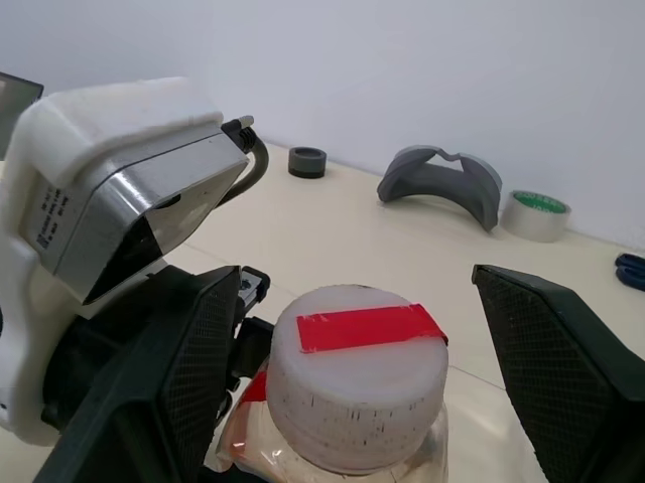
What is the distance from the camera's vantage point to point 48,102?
6.8 cm

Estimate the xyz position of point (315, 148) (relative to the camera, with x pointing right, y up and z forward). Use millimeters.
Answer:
(3, 160, 674)

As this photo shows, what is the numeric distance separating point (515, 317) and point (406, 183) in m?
0.484

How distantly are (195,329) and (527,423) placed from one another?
6.7 centimetres

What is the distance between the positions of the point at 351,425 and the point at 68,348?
8.1cm

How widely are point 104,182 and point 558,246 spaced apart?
594mm

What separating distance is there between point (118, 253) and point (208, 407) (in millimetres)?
34

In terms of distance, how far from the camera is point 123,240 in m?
0.074

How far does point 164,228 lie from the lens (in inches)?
3.44

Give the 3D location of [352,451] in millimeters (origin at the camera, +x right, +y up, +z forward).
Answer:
(8, -42, 79)

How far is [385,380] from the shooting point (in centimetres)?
8.0

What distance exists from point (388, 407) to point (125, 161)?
0.223ft

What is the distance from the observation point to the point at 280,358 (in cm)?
8.5

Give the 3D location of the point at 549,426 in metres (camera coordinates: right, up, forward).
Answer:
(0.043, -0.033, 0.071)

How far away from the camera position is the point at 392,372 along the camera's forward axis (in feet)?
0.269

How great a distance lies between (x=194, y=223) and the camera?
103mm

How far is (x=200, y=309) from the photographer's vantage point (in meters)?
0.072

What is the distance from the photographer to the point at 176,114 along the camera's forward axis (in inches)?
3.36
